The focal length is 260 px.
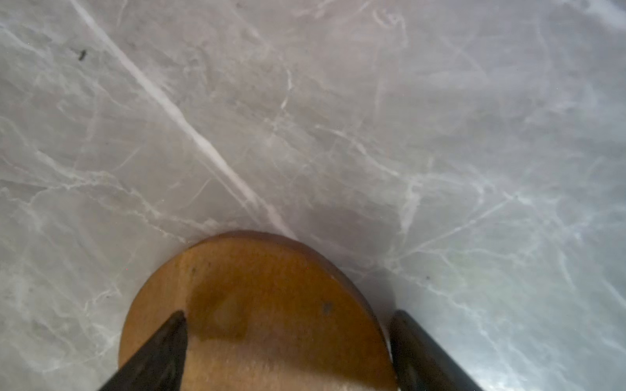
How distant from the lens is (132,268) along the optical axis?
0.360ft

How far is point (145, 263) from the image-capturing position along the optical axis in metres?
0.11

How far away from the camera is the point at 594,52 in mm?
87

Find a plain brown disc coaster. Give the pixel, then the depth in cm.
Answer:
(268, 313), 9.0 cm

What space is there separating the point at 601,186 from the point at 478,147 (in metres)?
0.04

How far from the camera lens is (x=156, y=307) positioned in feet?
0.31

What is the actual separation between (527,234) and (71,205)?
0.18 meters

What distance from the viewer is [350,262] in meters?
0.10

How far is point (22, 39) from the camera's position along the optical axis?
0.10m

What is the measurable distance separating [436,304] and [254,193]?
76 mm

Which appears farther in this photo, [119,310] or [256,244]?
[119,310]

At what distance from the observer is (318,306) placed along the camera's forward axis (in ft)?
0.29

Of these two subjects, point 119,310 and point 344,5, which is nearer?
point 344,5

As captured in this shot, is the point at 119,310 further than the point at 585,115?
Yes

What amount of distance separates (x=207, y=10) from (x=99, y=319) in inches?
5.24

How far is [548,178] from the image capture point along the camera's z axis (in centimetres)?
9.3

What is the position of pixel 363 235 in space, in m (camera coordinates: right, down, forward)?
(0.017, 0.013, 0.100)

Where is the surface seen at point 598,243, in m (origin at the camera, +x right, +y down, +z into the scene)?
(0.089, 0.014, 0.094)
